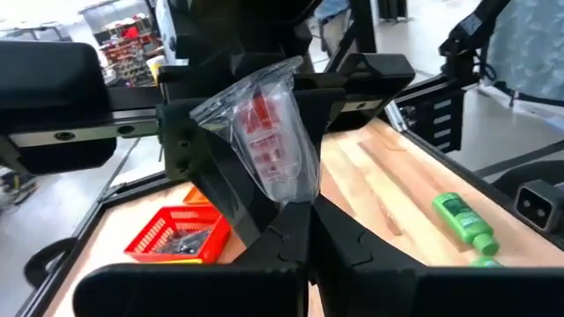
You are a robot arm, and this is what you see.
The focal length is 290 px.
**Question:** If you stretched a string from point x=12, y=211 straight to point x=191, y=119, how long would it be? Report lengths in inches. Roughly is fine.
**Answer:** 181

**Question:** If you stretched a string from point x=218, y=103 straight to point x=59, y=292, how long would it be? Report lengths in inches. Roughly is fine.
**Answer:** 24

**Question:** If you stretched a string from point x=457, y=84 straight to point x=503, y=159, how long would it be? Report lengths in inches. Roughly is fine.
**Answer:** 55

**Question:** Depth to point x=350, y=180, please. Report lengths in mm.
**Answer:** 553

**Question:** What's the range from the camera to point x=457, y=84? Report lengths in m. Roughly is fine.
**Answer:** 0.74

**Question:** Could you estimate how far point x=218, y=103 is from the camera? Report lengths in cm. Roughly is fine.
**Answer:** 11

